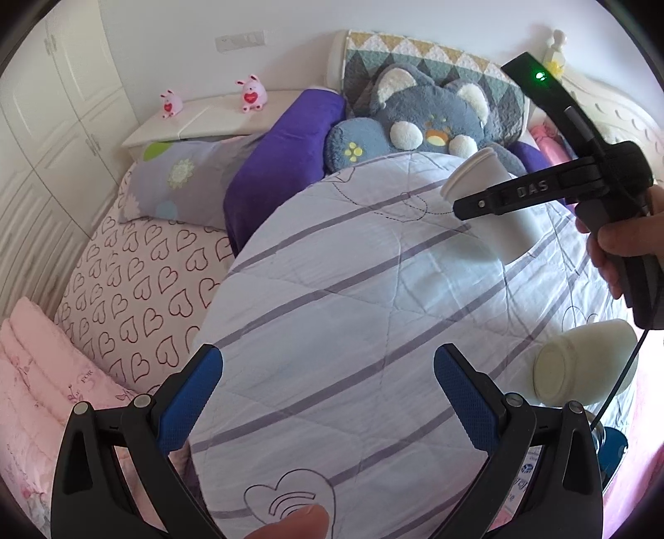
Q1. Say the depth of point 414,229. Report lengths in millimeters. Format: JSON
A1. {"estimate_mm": 232}

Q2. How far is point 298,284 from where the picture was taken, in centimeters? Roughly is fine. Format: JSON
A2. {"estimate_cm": 21}

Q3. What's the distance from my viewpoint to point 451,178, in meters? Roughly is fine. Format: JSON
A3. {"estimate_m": 0.19}

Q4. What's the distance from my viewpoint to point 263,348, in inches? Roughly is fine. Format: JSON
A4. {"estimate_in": 7}

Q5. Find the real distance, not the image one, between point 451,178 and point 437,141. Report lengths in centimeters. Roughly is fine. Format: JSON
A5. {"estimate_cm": 58}

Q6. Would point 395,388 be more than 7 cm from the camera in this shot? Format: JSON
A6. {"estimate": true}

